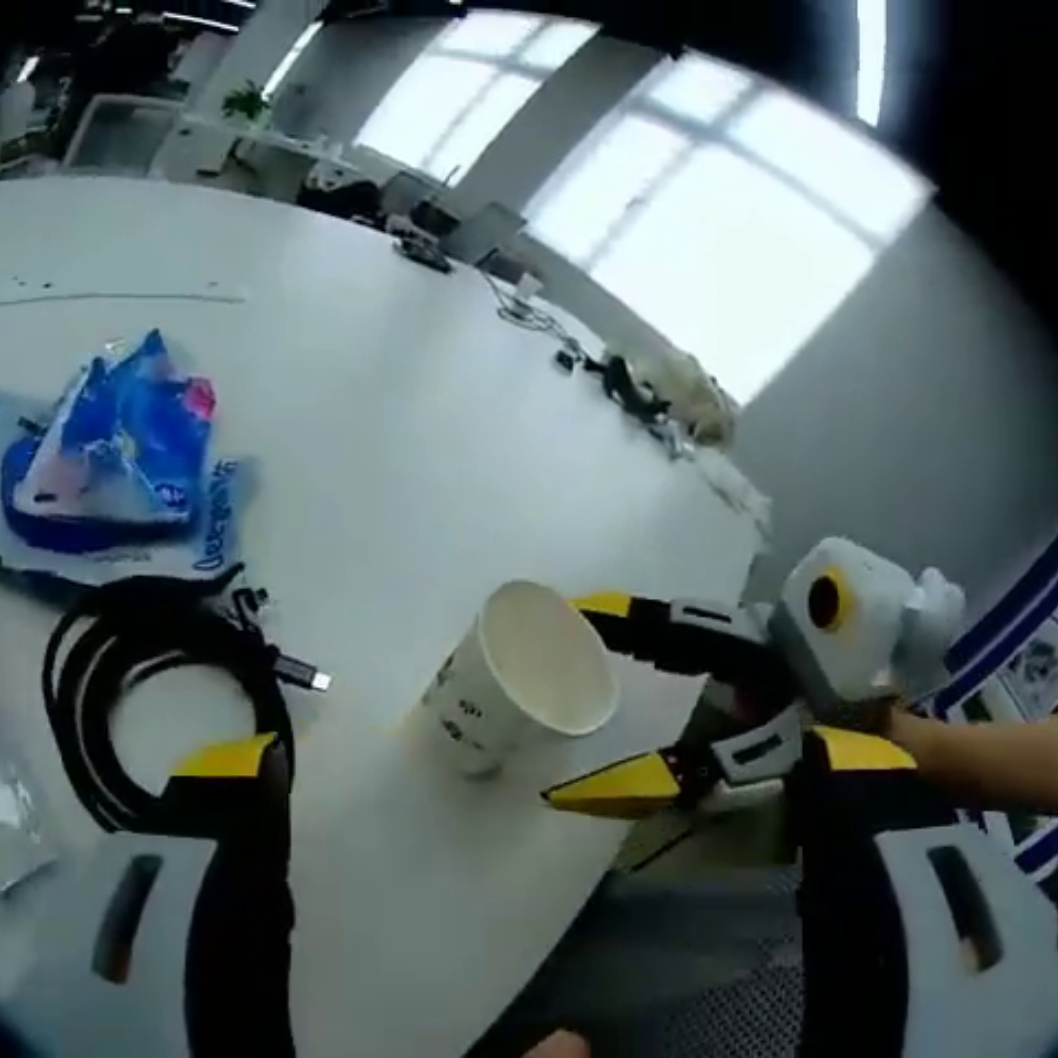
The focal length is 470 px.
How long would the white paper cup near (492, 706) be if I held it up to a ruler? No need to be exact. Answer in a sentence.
The true length of the white paper cup near (492, 706), not its pixel size, is 0.08 metres.
